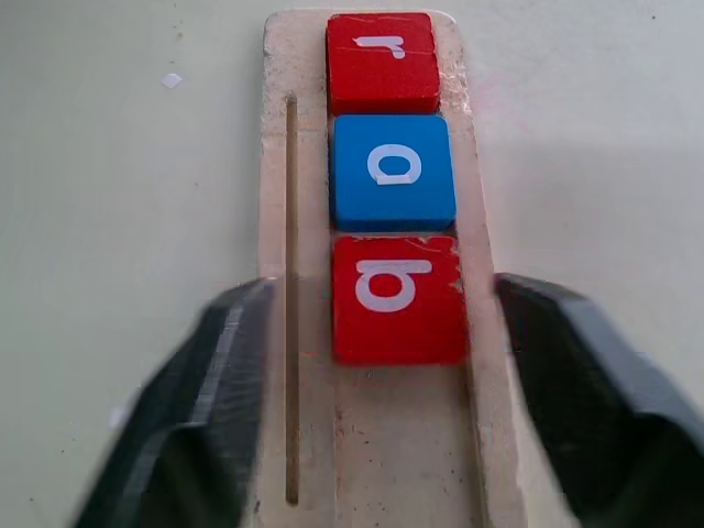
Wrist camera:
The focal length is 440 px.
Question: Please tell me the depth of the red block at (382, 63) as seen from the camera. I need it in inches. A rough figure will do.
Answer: Roughly 5 inches from the viewpoint.

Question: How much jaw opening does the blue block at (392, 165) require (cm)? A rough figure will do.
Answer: My estimate is 3 centimeters.

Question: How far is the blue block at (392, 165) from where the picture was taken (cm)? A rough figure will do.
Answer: About 11 centimeters from the camera.

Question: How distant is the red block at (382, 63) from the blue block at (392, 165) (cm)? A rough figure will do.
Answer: My estimate is 3 centimeters.

